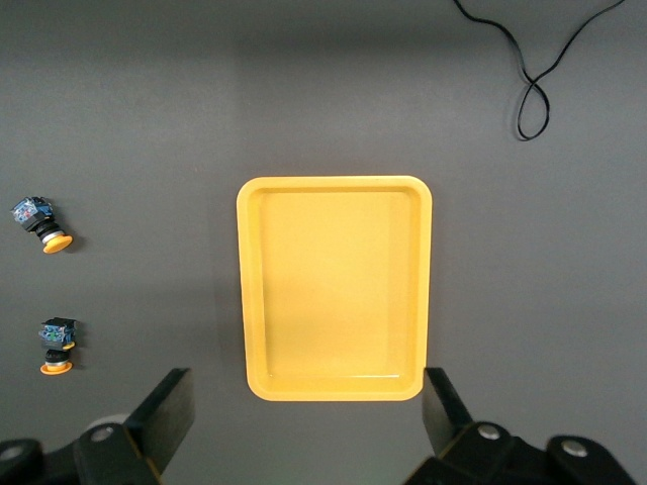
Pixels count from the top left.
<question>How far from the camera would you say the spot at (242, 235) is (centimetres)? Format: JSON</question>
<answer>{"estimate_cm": 53.5}</answer>
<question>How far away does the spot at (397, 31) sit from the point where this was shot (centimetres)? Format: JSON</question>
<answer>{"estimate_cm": 50.8}</answer>
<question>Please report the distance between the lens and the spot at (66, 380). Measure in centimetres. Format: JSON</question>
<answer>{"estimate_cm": 62.2}</answer>
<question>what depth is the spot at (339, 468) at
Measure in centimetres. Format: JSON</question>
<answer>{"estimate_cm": 63.7}</answer>
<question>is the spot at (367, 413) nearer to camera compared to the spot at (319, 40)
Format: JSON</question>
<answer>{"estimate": false}</answer>
